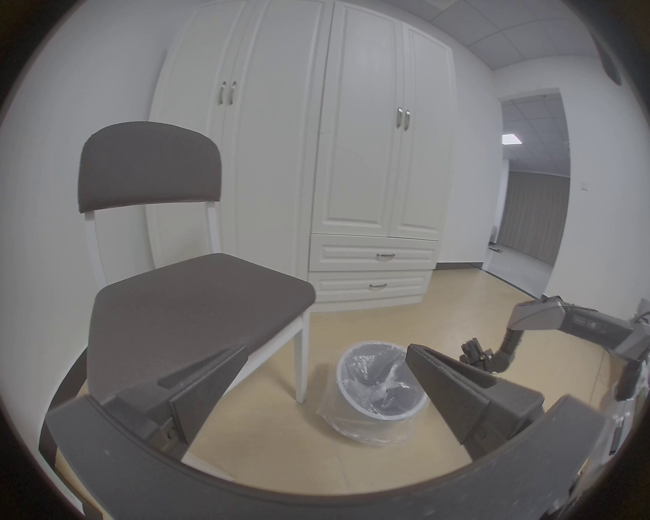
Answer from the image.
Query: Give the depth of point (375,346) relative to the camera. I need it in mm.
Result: About 454 mm from the camera.
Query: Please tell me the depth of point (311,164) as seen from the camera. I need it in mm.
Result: Maybe 679 mm.
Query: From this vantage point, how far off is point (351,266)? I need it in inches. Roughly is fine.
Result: Its depth is about 35 in.
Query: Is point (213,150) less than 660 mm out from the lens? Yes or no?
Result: yes
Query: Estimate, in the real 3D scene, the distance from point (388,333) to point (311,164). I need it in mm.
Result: I get 878 mm.
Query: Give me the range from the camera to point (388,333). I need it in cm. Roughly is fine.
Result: Roughly 83 cm.
